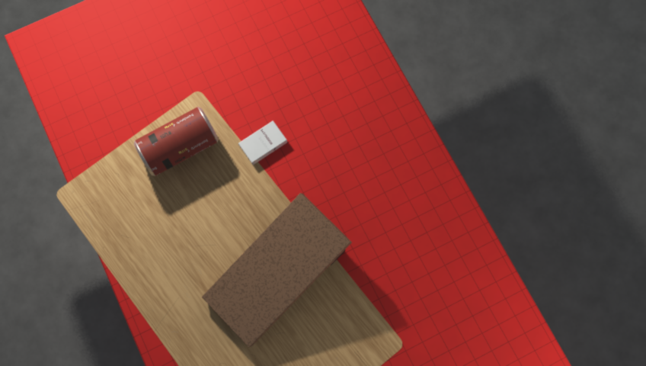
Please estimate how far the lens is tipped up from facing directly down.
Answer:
around 15°
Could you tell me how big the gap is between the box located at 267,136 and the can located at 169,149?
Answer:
around 3.3 cm
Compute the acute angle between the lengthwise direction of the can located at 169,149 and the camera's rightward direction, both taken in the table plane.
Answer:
around 30°
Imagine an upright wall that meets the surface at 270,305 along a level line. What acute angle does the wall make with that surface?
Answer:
around 75°
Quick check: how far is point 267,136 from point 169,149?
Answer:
around 16.2 cm
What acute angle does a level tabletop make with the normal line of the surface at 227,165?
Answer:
around 90°
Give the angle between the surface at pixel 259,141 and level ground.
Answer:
around 0°
